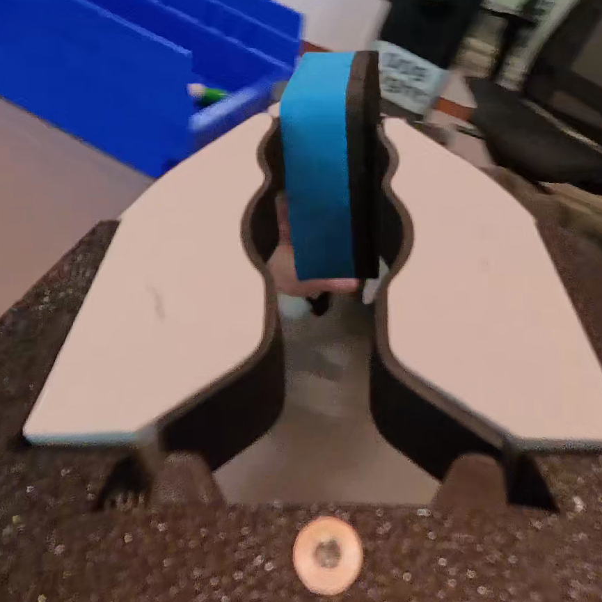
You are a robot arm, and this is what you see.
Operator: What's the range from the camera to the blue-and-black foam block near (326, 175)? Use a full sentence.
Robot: The blue-and-black foam block near (326, 175) is at a depth of 12.5 cm.
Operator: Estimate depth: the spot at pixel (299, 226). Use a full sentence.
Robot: The spot at pixel (299, 226) has a depth from the camera of 13.4 cm.
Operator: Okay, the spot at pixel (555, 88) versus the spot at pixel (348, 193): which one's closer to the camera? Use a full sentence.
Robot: Looking at the spot at pixel (555, 88) and the spot at pixel (348, 193), what sits nearer the lens is the spot at pixel (348, 193).
